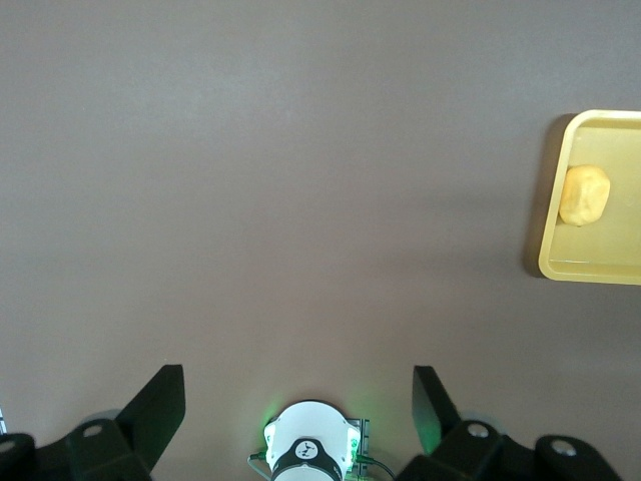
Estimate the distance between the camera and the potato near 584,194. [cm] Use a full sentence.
The camera is separated from the potato near 584,194 by 56.5cm.
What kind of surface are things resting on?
A plain, smooth grey surface
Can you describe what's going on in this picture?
A mostly empty grey surface is seen from above, with a yellow tray at the right edge holding a pale yellow, potato-like object. Black gripper parts reach in from the bottom corners, and a white device with a green glow sits between them.
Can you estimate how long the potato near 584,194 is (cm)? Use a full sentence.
The true length of the potato near 584,194, not its pixel size, is 8.9cm.
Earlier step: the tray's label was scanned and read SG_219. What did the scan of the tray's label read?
SG_219
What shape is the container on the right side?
Rectangular with rounded corners
